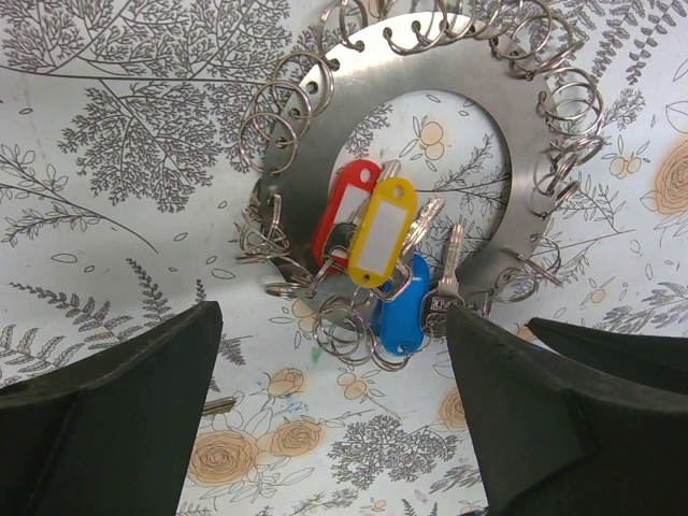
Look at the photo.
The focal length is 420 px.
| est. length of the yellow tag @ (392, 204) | 5cm |
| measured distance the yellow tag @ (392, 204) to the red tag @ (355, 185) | 2cm |
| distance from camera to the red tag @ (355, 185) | 17cm |
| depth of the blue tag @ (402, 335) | 19cm |
